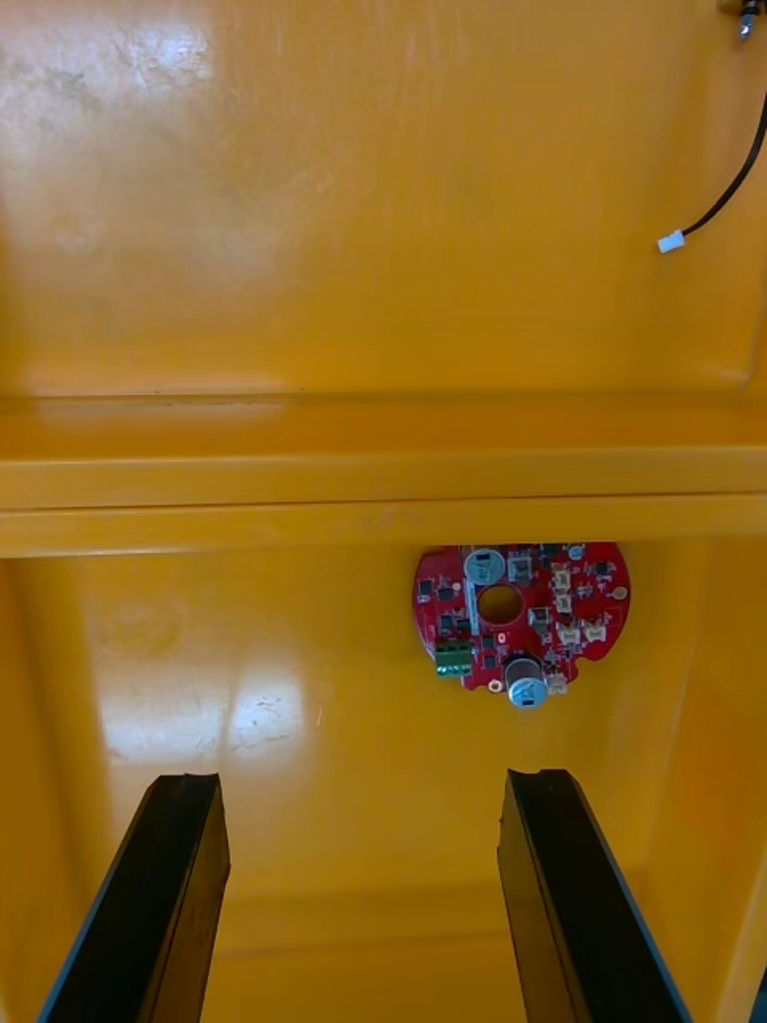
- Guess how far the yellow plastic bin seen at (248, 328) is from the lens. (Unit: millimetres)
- 228 mm
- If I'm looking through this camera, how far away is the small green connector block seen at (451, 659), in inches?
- 10.6 in
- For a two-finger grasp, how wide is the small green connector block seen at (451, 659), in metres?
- 0.015 m
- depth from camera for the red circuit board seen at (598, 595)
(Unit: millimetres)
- 263 mm
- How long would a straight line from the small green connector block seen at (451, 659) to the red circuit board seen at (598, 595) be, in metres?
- 0.067 m
